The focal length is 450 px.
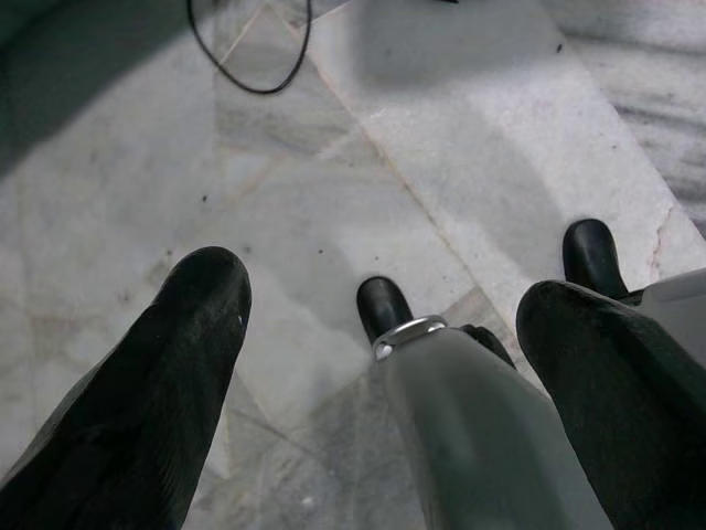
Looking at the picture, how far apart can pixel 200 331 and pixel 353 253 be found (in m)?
0.565

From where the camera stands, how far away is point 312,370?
0.652 metres

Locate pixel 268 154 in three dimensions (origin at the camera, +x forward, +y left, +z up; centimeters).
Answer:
(63.0, 12.4, 15.5)

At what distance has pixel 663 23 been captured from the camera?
0.606m

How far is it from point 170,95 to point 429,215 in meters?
0.400

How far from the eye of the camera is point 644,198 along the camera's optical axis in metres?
0.625

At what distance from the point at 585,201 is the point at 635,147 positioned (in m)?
0.101

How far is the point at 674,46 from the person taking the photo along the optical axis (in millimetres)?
609

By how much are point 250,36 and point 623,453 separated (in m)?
0.671

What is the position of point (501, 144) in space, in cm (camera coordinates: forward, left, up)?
(62.1, -19.9, 16.7)

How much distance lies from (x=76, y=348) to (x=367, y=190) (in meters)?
0.493

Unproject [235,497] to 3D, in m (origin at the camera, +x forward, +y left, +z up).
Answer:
(0.673, 0.183, -0.350)

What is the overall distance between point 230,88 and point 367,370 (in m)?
0.442

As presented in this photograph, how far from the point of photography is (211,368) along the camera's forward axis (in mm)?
80

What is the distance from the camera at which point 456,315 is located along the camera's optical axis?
64.3 centimetres

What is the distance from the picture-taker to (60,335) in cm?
66.8

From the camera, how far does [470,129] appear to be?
62.0cm

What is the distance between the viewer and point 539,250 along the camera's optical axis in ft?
2.078
